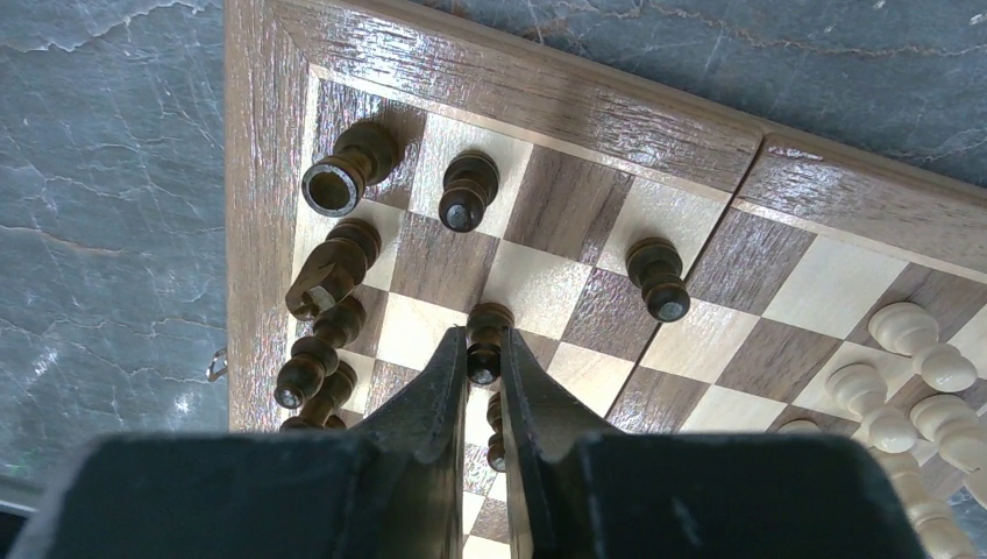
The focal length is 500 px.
[INFO] the dark pawn at [470, 179] along-axis offset from the fingertips: 2 cm
